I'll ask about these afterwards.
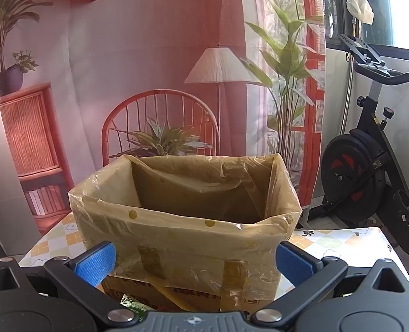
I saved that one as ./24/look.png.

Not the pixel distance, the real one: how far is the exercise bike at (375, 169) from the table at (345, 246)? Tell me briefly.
668 mm
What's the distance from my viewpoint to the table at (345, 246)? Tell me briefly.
I'd estimate 494 mm.
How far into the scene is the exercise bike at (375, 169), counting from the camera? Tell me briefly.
Estimated at 953 mm.
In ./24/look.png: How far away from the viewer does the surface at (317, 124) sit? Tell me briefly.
I'd say 995 mm.
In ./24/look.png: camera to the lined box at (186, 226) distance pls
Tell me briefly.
I'd estimate 261 mm.
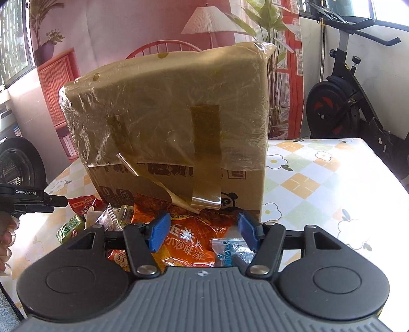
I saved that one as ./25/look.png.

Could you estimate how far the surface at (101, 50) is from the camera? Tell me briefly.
About 537 mm.
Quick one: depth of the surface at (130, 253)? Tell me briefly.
About 66 mm.
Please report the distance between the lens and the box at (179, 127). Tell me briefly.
Maybe 187 mm.
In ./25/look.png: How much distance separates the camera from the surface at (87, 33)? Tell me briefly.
About 477 mm.
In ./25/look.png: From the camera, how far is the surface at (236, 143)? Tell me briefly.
Estimated at 181 mm.
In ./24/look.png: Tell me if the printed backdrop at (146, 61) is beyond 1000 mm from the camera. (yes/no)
no
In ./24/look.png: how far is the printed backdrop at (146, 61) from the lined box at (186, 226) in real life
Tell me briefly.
Somewhere around 603 mm.
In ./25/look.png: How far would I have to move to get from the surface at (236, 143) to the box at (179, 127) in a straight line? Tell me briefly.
My estimate is 59 mm.
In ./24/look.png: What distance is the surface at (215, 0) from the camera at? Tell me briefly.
It's roughly 681 mm from the lens.
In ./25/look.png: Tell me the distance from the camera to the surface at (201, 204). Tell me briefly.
The surface at (201, 204) sits about 170 mm away.
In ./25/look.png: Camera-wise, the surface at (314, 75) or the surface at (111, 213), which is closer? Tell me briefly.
Pretty sure it's the surface at (111, 213).
